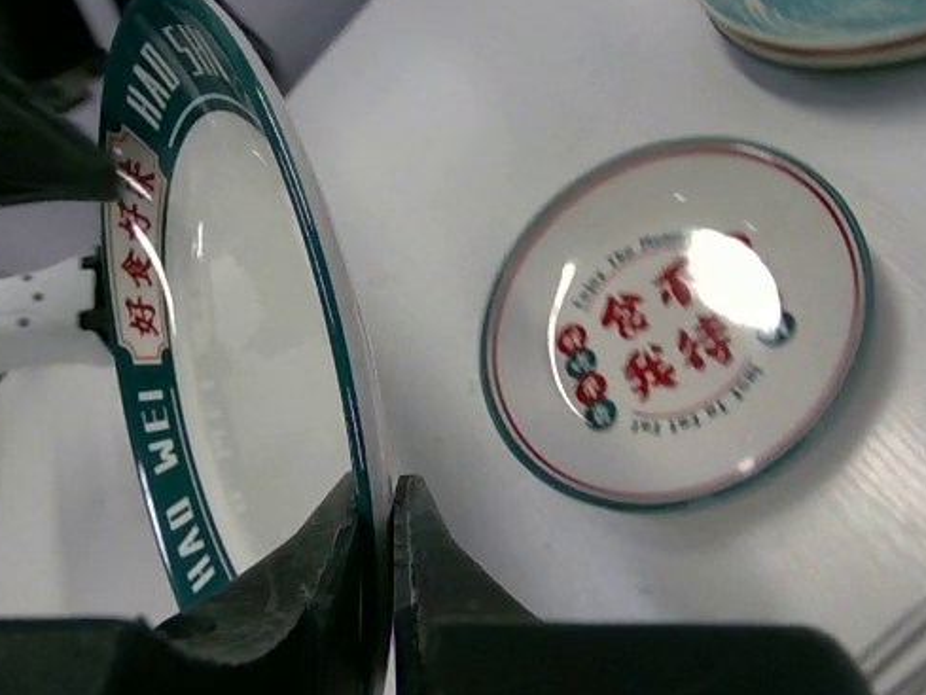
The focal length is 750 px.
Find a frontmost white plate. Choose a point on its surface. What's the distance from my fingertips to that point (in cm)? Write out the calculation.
Where the fingertips would meet: pixel (383, 490), depth ≈ 14.9 cm
Frontmost white plate: pixel (675, 322), depth ≈ 39.0 cm
Forward = object depth - fingertip depth = 39.0 - 14.9 = 24.1 cm
Right of the fingertips ≈ 14.4 cm
Down from the fingertips ≈ -5.7 cm
Total distance = sqrt(forward^2 + right^2 + down^2) = sqrt(24.1^2 + 14.4^2 + (-5.7)^2) = 28.6 cm
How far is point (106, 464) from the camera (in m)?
0.711
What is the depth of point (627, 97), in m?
0.460
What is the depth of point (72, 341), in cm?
48.9
